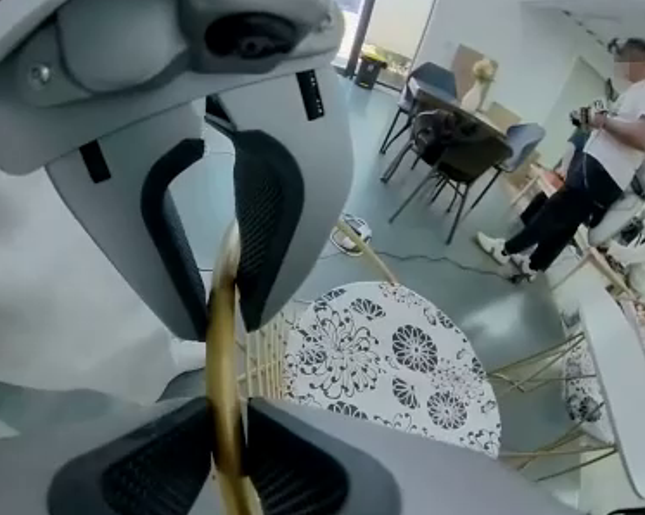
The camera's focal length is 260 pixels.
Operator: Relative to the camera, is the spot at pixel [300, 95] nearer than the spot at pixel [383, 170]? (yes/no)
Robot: yes
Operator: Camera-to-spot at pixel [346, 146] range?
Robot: 0.11 m
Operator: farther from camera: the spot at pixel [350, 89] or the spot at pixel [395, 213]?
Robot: the spot at pixel [350, 89]
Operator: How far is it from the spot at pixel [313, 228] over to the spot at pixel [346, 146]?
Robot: 0.04 m
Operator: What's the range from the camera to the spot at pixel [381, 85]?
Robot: 4.29 m
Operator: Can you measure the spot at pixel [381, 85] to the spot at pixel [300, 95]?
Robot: 5.22 m
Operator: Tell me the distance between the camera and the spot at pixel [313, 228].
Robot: 0.13 m
